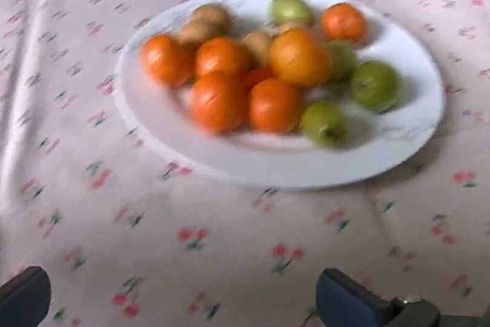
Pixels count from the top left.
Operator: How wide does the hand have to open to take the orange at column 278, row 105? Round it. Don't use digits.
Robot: Three centimetres.
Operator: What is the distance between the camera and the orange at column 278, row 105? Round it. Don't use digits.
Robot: Twenty-three centimetres.
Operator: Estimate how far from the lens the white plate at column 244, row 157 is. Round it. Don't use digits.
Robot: Twenty-three centimetres.
